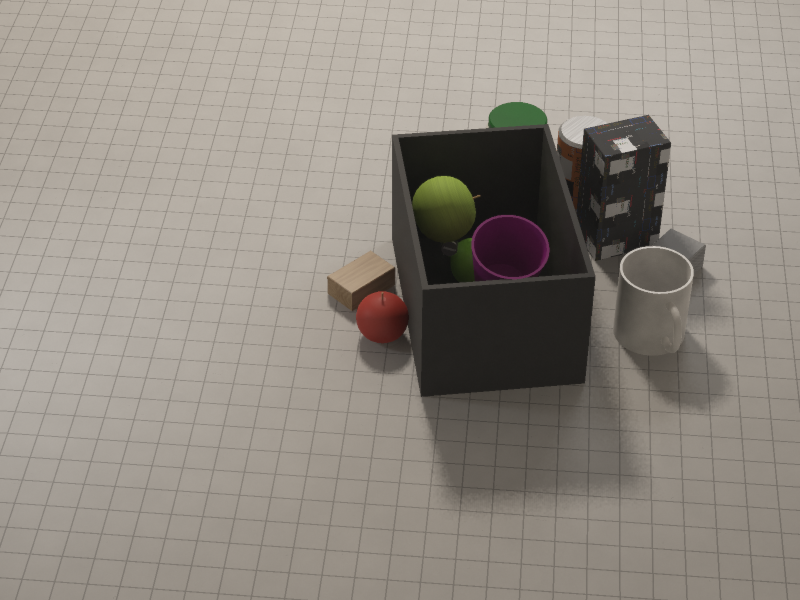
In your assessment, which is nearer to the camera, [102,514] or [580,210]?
[102,514]

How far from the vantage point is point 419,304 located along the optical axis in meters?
2.074

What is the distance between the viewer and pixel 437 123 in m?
2.560

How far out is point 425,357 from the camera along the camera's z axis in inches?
82.61

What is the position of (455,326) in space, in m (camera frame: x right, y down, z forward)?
(0.064, 0.031, 2.071)

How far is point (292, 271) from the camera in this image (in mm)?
2313

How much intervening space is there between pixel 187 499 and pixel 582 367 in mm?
497

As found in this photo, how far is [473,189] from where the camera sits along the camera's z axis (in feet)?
7.598

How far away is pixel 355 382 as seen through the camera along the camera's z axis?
2158 millimetres

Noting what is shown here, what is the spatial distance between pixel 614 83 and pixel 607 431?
722 millimetres

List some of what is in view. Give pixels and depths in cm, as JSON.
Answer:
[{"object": "box", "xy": [622, 186], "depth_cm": 226.1}, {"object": "cup", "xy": [508, 249], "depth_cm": 212.8}]

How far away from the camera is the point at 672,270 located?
7.237 feet

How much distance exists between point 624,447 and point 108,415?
60.8 cm

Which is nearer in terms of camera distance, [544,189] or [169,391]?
[169,391]

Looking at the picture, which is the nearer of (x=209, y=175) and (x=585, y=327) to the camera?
(x=585, y=327)

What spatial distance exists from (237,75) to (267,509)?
0.864m

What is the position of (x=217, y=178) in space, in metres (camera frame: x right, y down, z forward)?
(-0.251, -0.167, 2.461)

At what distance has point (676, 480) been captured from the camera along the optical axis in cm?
203.9
